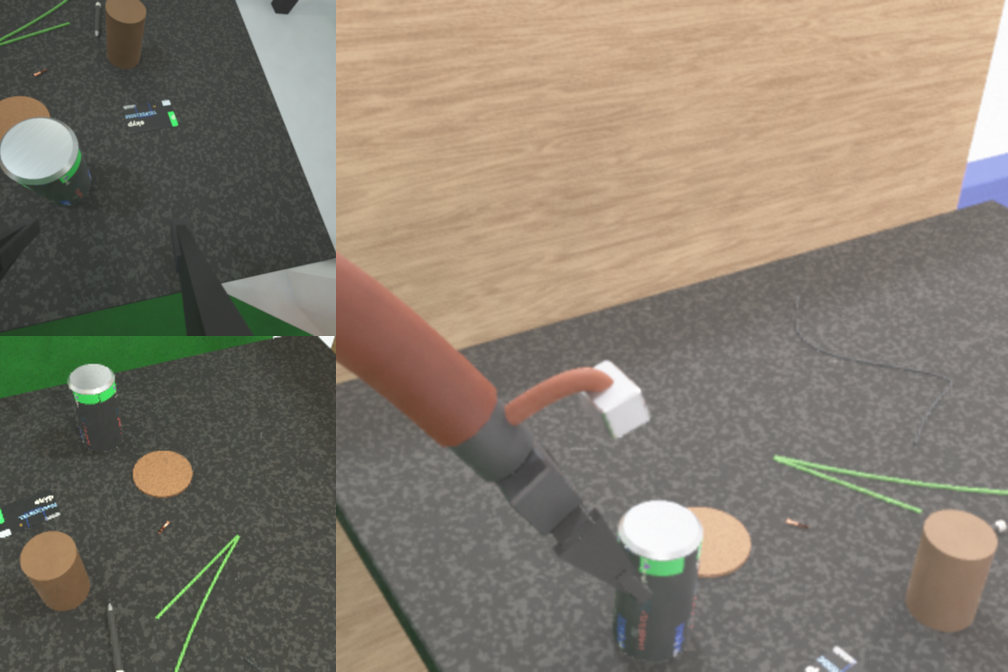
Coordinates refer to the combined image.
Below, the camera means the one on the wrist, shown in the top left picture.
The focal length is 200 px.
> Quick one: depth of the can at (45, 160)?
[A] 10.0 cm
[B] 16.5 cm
[B] 16.5 cm
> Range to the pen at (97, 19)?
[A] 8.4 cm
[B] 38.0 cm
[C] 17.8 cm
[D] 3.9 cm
[B] 38.0 cm
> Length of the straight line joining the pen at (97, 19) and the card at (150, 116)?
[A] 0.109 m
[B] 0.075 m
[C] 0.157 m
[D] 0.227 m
[D] 0.227 m
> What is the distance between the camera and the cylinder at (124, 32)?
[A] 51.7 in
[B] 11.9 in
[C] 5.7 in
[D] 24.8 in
[B] 11.9 in
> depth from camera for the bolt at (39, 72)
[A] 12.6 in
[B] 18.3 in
[A] 12.6 in
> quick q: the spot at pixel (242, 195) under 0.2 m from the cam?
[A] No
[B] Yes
[A] No
